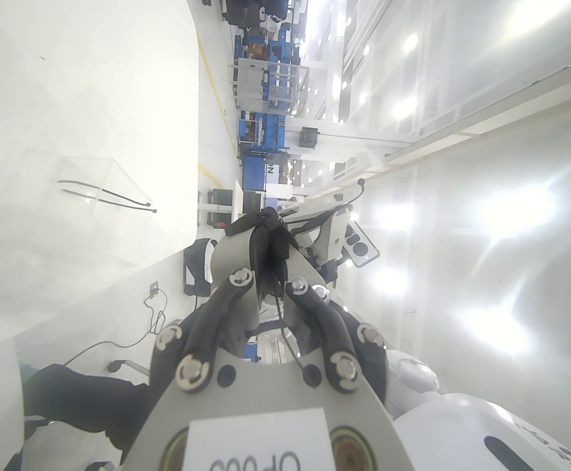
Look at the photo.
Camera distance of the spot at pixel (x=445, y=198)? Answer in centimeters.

404.1 centimeters

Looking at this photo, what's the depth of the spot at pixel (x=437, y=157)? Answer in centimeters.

425.3 centimeters

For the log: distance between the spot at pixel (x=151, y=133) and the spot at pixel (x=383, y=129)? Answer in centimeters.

616.1 centimeters

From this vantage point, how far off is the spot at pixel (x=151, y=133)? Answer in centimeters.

34.7 centimeters

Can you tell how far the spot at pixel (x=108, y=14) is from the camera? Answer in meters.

0.239 meters

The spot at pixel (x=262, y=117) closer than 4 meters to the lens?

No

